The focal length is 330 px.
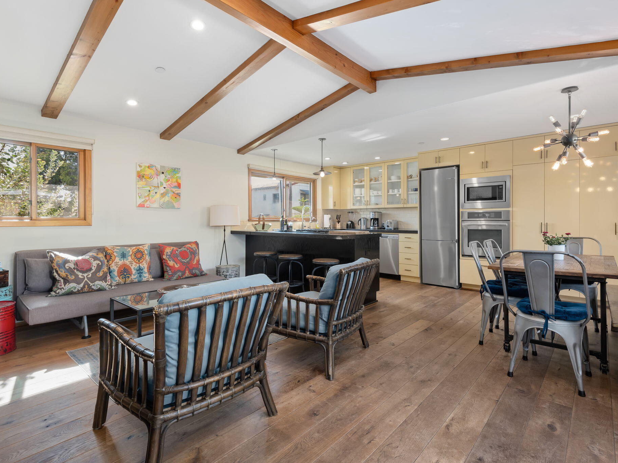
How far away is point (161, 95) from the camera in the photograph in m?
3.66

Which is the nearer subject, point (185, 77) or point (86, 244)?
point (185, 77)

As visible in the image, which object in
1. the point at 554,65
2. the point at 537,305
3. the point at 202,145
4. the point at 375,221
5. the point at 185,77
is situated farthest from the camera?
the point at 375,221

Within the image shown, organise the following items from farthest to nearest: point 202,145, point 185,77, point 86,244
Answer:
point 202,145, point 86,244, point 185,77

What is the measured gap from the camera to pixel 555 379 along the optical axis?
2.33 meters

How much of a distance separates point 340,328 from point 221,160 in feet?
12.6

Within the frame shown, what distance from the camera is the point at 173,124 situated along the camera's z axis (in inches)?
171

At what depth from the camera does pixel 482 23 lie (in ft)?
7.65

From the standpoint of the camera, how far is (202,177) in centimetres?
513

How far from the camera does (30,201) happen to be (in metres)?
3.62

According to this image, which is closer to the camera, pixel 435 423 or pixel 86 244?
pixel 435 423

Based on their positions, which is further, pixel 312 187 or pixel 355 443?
pixel 312 187

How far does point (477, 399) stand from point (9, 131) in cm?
484

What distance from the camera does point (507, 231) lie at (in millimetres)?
4888

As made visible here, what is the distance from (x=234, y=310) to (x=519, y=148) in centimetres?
493

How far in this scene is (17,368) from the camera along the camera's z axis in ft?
8.24

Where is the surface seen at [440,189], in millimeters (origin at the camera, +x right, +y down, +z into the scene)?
(2170, -702, 5449)

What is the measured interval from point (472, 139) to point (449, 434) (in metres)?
4.36

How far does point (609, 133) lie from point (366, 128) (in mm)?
2981

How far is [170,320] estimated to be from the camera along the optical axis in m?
1.35

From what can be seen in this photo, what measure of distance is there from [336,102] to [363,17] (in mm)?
1644

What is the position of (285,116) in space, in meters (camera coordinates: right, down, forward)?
(-0.32, -1.54, 4.40)

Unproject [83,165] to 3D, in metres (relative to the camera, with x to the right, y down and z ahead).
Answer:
(-2.72, -0.79, 3.95)
